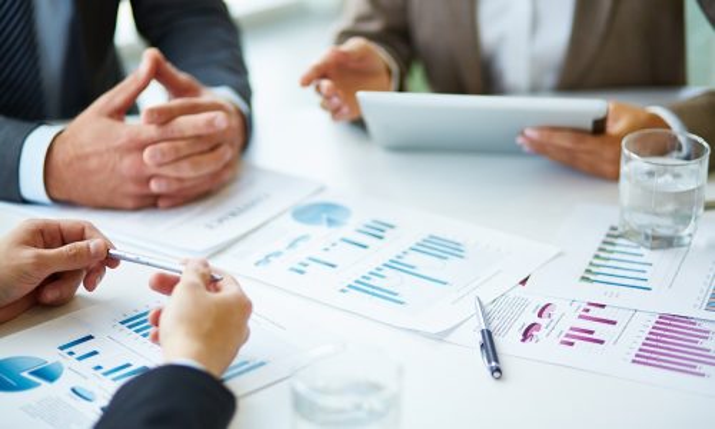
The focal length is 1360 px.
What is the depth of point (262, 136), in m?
1.509
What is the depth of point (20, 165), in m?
1.323
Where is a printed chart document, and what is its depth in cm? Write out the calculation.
Position in the image: (385, 260)
Endpoints: (222, 252), (551, 258)
Apparent span = sqrt((551 - 222)^2 + (258 - 252)^2) = 329 px
True span ≈ 29.4 cm
Depth = focal length * true span / apparent span = 1360 * 29.4 / 329 = 121.5 cm
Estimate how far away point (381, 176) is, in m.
1.389
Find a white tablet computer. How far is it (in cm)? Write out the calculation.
Position in the image: (472, 120)
Endpoints: (366, 120), (604, 117)
Apparent span = sqrt((604 - 366)^2 + (120 - 117)^2) = 238 px
True span ≈ 23.8 cm
Depth = focal length * true span / apparent span = 1360 * 23.8 / 238 = 136.0 cm
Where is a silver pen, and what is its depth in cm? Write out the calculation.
Position in the image: (153, 262)
Endpoints: (109, 252), (222, 279)
Apparent span = sqrt((222 - 109)^2 + (279 - 252)^2) = 116 px
True span ≈ 9.8 cm
Depth = focal length * true span / apparent span = 1360 * 9.8 / 116 = 114.9 cm
